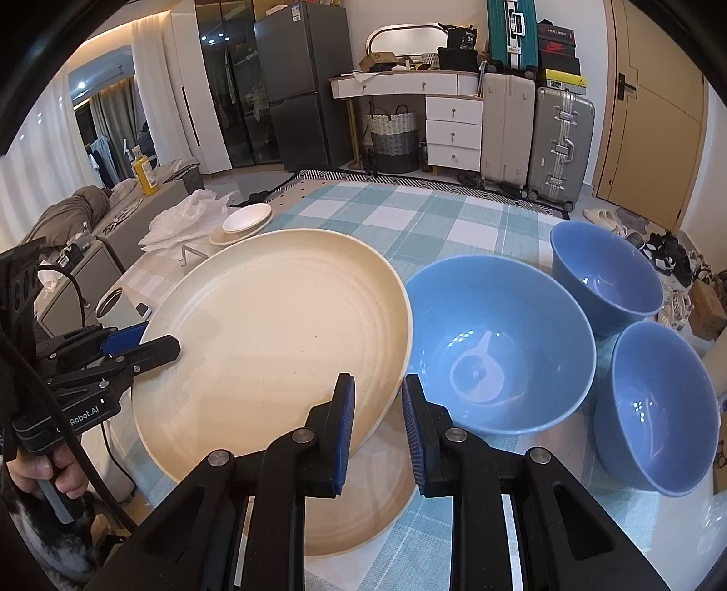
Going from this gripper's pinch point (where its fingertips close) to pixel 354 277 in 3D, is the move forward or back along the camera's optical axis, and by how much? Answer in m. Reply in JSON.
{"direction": "forward", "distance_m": 0.058}

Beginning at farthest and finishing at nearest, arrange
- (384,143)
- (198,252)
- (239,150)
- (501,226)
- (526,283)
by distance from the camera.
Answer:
(239,150)
(384,143)
(198,252)
(501,226)
(526,283)

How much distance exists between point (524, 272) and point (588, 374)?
0.128 meters

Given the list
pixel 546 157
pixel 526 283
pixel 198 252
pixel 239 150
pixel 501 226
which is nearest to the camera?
pixel 526 283

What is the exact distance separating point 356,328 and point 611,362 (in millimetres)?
220

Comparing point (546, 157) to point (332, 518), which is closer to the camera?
point (332, 518)

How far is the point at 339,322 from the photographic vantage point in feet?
0.589

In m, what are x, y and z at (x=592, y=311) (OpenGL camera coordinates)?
(0.244, 0.004, -0.245)

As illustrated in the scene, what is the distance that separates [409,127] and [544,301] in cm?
202.1

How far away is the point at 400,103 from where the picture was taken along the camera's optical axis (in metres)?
1.697

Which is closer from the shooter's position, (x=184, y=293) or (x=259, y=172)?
(x=184, y=293)

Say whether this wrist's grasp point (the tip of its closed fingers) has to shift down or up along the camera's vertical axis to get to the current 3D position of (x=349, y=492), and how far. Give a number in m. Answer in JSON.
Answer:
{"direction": "down", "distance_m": 0.117}

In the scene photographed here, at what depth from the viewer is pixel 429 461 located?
68mm

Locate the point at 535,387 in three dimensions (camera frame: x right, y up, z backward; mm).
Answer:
(159, -72, -239)

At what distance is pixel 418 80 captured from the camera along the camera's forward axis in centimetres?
134.5

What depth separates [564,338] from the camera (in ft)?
0.732

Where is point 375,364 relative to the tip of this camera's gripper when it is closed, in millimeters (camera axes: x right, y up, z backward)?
(-1, 8, -29)

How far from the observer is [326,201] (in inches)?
24.00

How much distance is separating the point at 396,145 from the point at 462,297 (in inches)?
77.96

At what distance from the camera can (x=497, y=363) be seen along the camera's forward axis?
0.279 metres

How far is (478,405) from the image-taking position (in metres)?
0.256

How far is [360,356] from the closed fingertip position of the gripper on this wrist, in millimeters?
40

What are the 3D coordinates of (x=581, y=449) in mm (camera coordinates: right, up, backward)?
(215, -140, -207)

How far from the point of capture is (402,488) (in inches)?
7.84

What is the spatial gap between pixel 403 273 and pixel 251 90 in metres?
2.844

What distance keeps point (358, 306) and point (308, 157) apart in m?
2.448

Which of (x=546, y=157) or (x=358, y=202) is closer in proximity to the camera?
(x=358, y=202)
